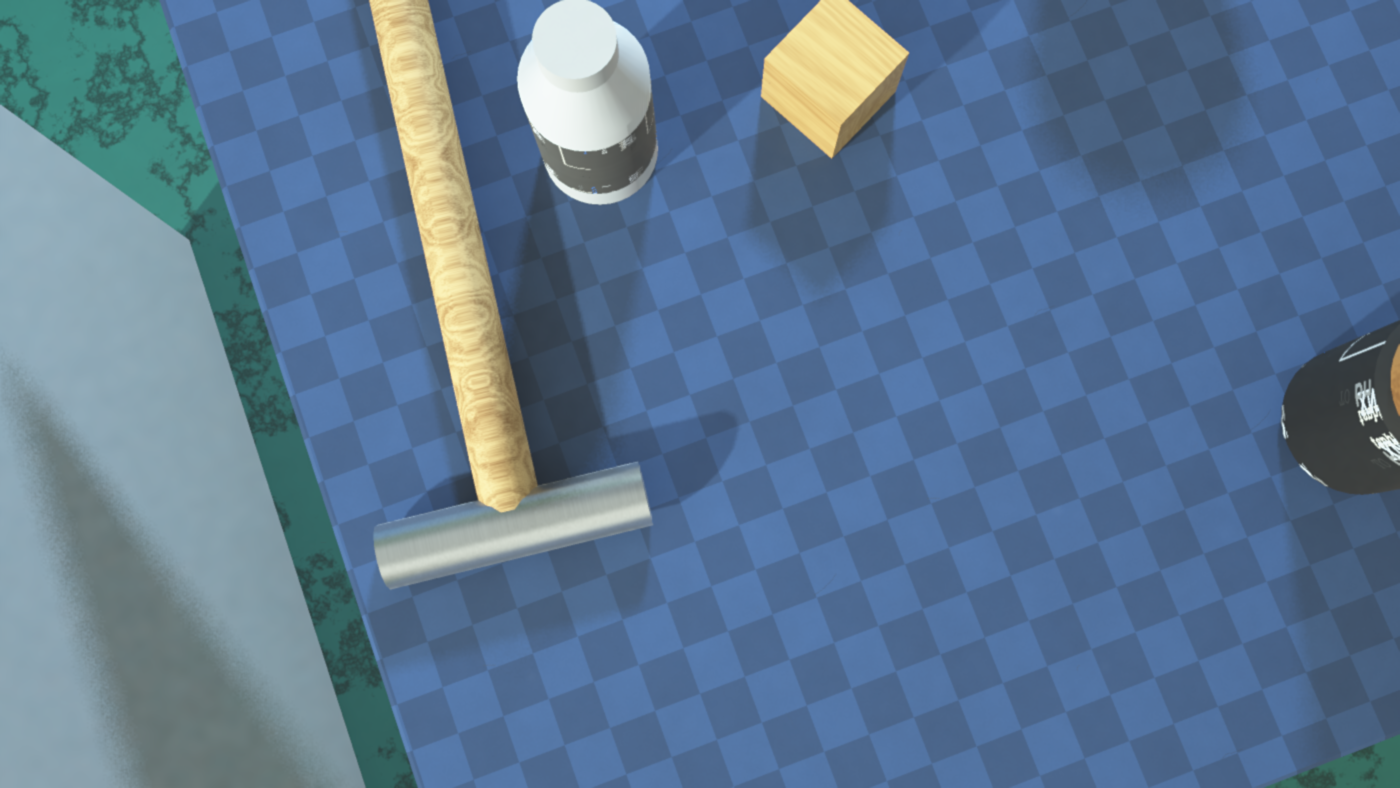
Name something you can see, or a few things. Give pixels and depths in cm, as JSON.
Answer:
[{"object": "block", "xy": [832, 73], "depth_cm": 56.2}]

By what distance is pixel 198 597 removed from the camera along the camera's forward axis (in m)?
1.015

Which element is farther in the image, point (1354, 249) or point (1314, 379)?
point (1354, 249)

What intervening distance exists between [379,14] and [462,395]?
0.558 ft

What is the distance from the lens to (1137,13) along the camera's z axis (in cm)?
61.0

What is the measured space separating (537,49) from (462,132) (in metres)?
0.127

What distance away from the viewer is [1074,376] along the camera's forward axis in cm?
58.4

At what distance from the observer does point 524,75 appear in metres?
0.515

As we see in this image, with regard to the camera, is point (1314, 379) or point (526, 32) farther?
point (526, 32)

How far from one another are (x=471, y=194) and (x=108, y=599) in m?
0.444

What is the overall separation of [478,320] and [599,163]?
0.082 meters

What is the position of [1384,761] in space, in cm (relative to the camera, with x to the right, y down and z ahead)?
(62.4, 33.5, 125.3)

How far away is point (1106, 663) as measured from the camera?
56.5 centimetres

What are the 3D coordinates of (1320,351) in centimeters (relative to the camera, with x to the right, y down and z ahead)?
(26.4, -1.8, 58.5)

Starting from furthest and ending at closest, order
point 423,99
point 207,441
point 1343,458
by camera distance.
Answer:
point 207,441 > point 423,99 > point 1343,458

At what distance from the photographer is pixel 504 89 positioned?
0.606 m

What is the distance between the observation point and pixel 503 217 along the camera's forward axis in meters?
0.597

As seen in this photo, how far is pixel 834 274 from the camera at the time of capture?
0.592 metres
